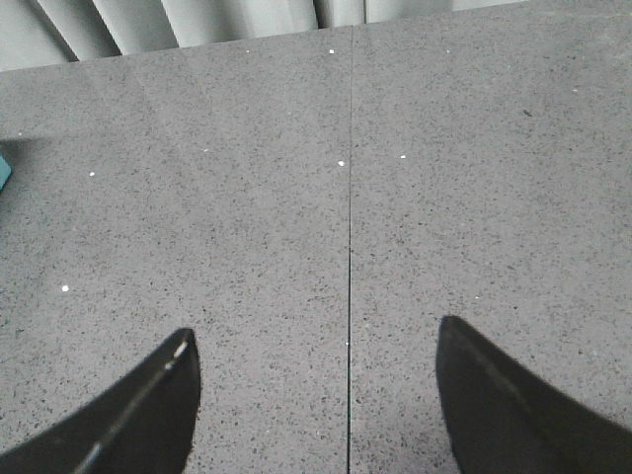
How far back from the spot at (489, 203) is the spot at (184, 86) along the optical axis? Round it.
I'd say 18 cm.
Is the spot at (539, 109) out past 22 cm from the camera? (yes/no)
yes
Estimate the camera's range to the spot at (465, 376). Round it.
It's 10 cm away.
Estimate how far the spot at (184, 86) lies from the spot at (489, 203) in the physical scene. Round it.
Around 39 cm, point to point.
The spot at (352, 369) to the spot at (357, 201), how far? Round it.
Somewhere around 16 cm.
